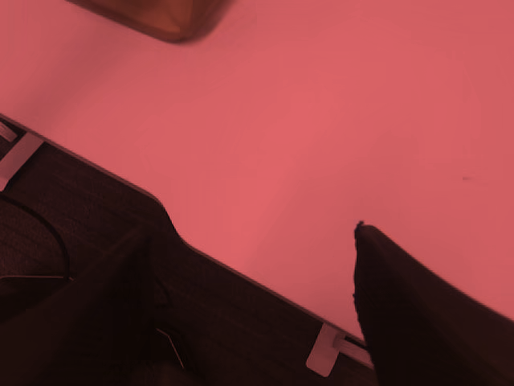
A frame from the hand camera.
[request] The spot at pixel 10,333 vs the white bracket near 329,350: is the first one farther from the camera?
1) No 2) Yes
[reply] 1
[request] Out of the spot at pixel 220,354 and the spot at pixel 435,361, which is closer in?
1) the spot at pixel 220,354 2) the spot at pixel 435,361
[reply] 2
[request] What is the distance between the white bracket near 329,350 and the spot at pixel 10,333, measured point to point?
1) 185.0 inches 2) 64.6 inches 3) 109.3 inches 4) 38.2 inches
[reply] 4
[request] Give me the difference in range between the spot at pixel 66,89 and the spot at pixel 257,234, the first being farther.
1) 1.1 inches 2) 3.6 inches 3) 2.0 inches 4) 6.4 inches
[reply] 3
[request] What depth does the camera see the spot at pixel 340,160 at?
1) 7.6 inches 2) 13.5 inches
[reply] 2
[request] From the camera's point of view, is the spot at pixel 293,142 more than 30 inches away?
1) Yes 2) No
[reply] 2
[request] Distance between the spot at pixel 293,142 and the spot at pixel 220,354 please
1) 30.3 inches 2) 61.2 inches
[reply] 1
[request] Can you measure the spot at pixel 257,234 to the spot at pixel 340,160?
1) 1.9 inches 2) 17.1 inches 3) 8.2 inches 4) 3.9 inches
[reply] 4
